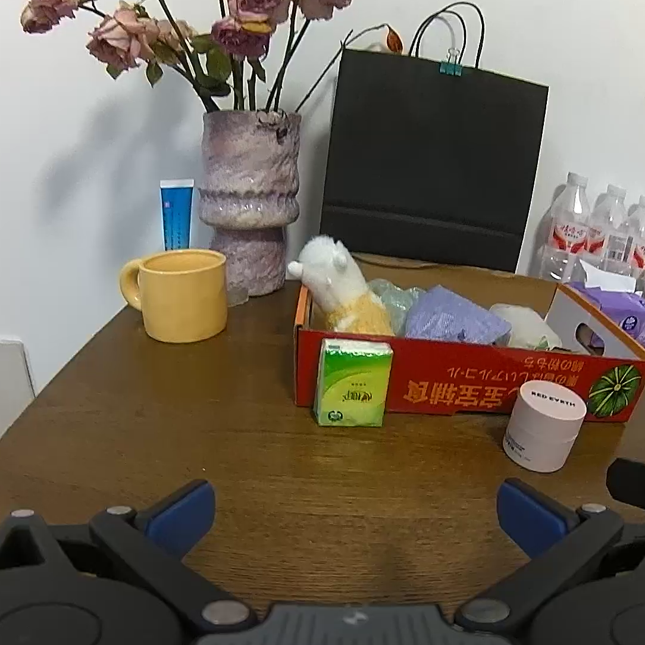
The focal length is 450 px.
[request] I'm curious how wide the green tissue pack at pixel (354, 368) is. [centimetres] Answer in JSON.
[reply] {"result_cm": 5.1}
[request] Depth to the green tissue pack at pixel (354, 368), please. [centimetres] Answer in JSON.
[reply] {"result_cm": 31.6}
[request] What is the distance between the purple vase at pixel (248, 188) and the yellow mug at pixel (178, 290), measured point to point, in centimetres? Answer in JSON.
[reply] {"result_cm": 16.1}
